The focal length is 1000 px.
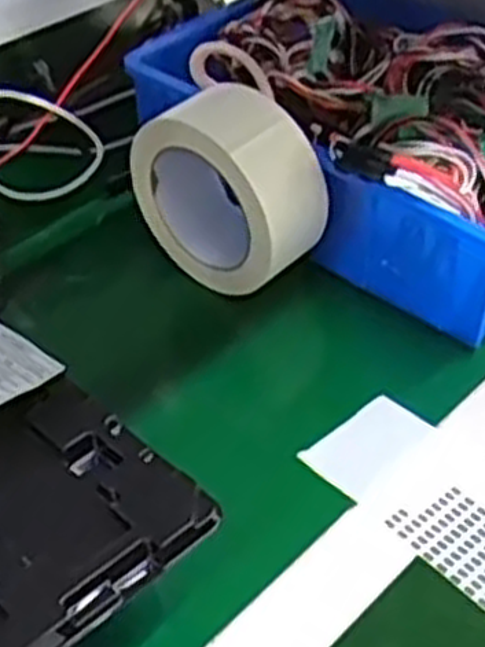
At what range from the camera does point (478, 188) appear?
1.835 feet

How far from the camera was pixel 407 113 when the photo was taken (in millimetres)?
593

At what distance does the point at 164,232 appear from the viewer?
621 millimetres

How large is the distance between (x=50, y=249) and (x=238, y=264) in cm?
17.7

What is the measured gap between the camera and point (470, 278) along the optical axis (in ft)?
1.794

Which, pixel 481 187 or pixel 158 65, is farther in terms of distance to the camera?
pixel 158 65

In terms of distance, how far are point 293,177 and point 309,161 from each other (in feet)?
0.058

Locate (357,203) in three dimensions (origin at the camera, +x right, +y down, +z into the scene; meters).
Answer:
(0.065, -0.067, 0.564)

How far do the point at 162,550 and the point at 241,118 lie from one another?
0.848ft

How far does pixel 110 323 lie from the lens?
71.1 cm

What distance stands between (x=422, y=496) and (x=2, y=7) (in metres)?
0.391

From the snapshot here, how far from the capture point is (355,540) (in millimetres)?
475

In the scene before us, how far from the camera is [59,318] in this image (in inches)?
28.41

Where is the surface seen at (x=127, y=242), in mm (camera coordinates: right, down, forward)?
(-78, -54, 684)

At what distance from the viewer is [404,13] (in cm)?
67.3

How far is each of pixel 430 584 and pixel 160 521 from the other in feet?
0.455

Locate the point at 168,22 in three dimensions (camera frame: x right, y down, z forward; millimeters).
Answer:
(-54, -220, 748)

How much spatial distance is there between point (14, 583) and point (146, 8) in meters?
0.510

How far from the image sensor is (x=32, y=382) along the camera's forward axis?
457 millimetres

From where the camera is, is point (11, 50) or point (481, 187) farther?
point (11, 50)
